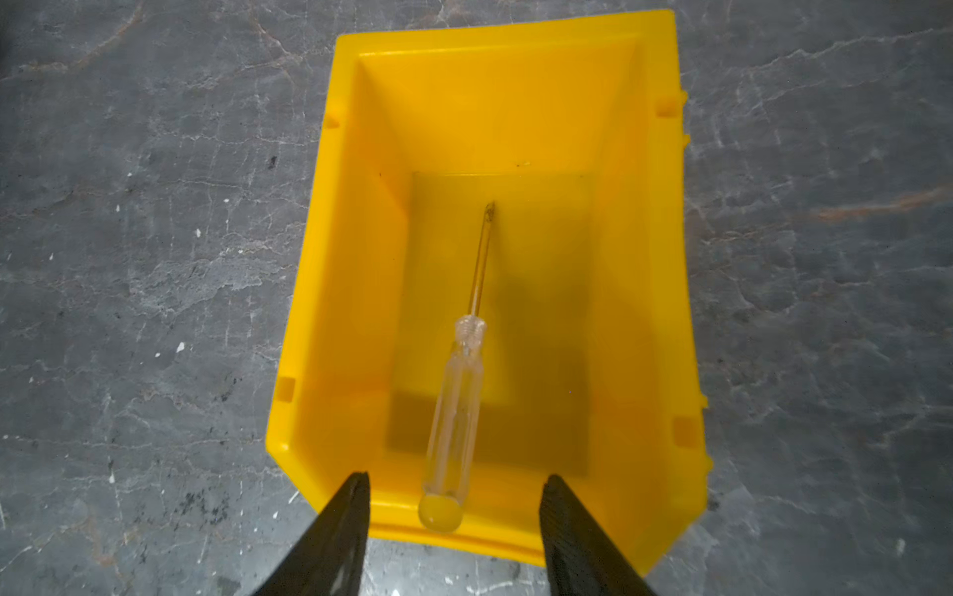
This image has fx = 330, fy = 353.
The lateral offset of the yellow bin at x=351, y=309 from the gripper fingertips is 47 mm left.
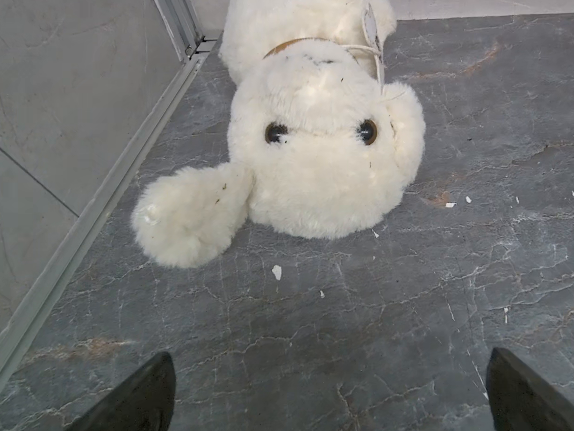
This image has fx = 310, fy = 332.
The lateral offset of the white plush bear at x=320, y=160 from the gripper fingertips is 5 mm left.
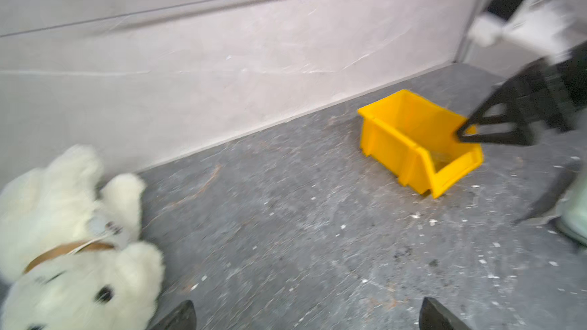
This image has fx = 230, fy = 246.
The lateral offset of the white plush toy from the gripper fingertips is 233 mm left.
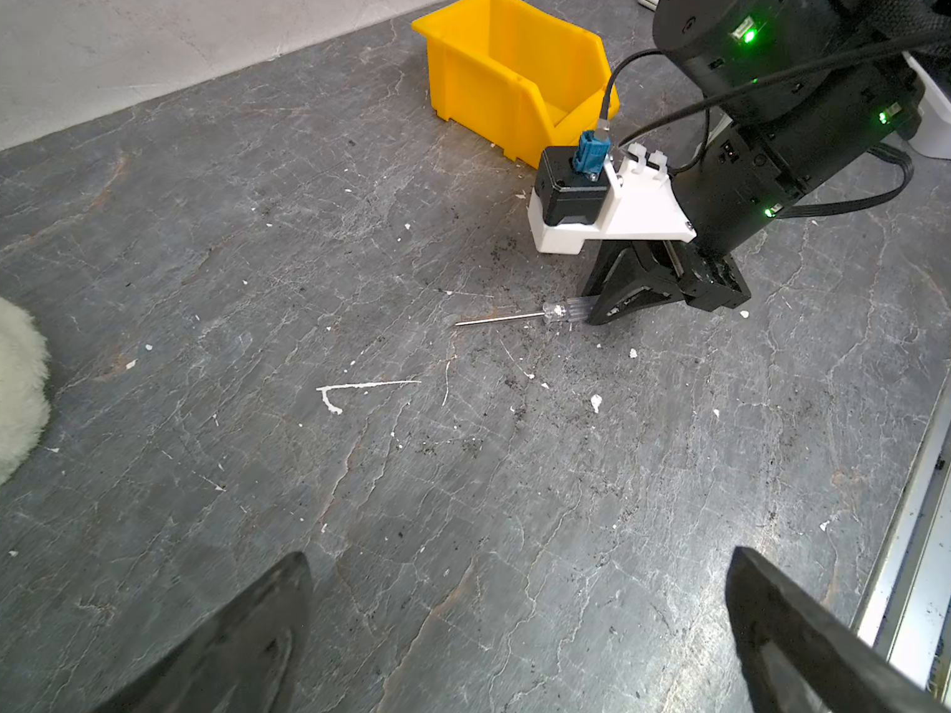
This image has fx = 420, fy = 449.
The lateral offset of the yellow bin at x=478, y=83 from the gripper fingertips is 38 mm left.
